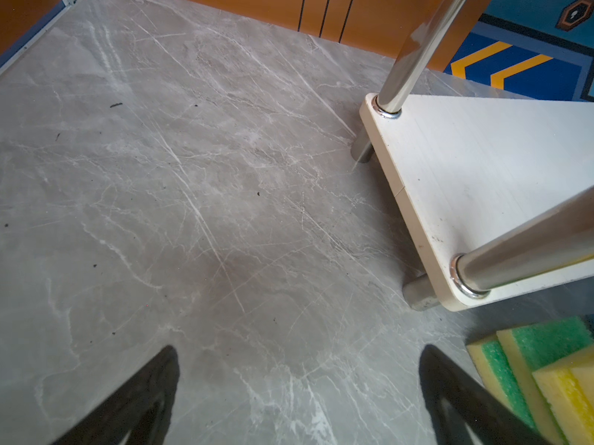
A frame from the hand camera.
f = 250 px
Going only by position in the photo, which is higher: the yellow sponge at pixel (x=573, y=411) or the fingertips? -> The fingertips
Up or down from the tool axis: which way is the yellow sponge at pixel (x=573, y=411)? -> Down
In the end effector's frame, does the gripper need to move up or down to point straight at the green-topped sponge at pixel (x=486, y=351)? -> Down
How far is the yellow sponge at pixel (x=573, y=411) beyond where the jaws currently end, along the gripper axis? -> 2.5 cm
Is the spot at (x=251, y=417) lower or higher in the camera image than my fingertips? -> Lower
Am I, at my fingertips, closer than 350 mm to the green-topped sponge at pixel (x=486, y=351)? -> Yes
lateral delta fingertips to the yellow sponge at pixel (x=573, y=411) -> 17.0 cm right
